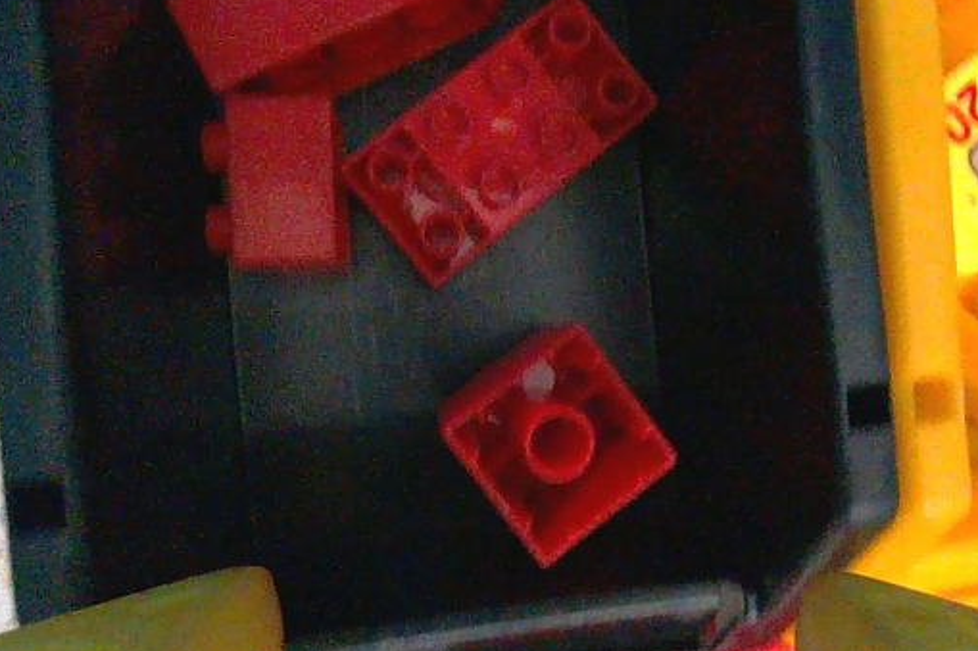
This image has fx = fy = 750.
how far to the black bin at (834,262) from the fingertips
In meters, please. 0.064 metres
